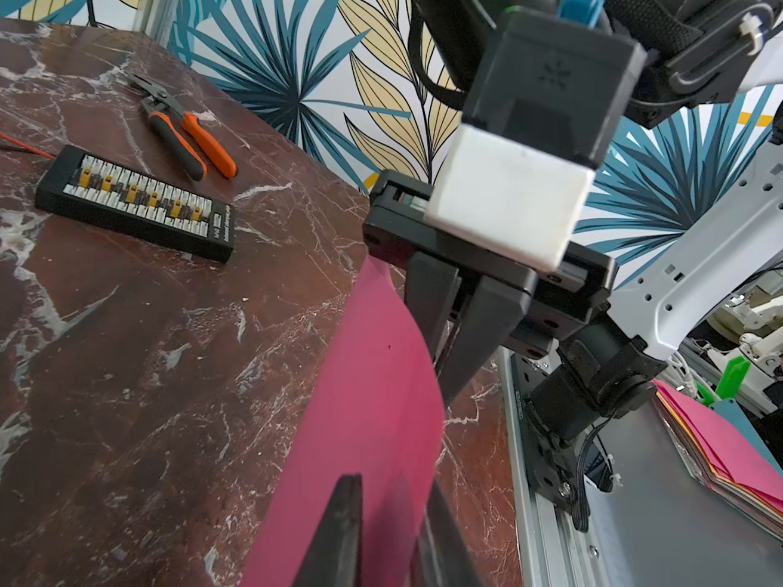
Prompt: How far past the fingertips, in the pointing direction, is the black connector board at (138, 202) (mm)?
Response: approximately 262 millimeters

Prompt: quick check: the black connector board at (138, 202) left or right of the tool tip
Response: left

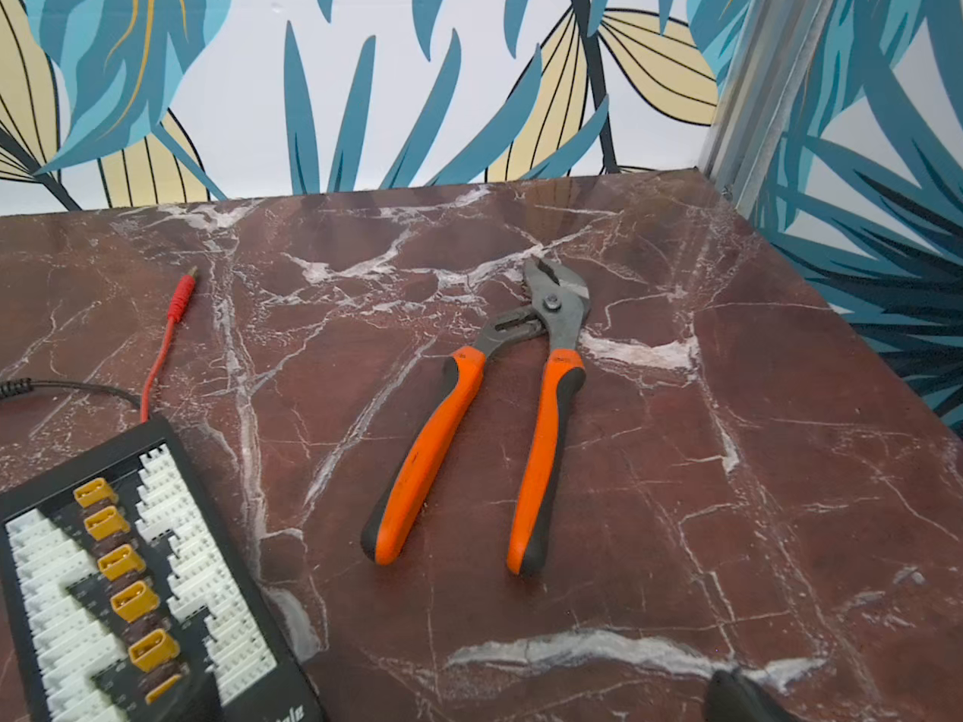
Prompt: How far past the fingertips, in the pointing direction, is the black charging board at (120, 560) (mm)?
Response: approximately 73 millimeters

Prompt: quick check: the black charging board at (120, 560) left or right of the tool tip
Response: left

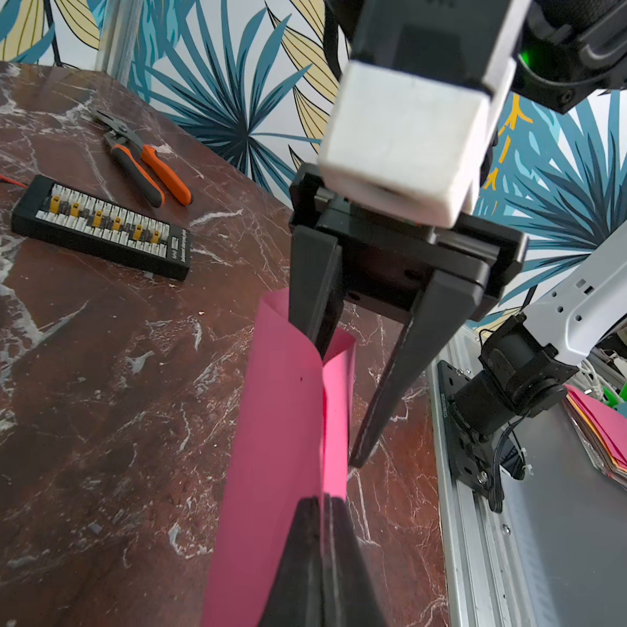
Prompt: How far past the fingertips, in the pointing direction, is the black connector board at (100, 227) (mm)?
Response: approximately 266 millimeters

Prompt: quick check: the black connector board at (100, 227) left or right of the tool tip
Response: left

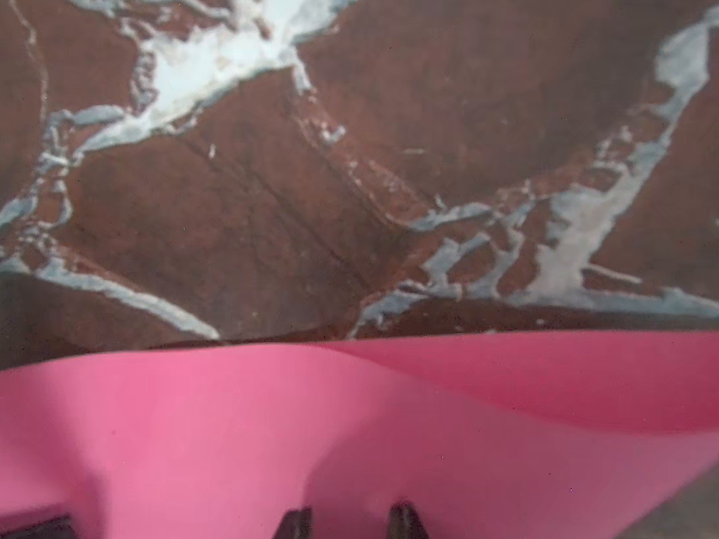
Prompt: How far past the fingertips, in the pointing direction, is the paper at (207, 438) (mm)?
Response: approximately 10 millimeters

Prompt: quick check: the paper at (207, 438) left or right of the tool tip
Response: left

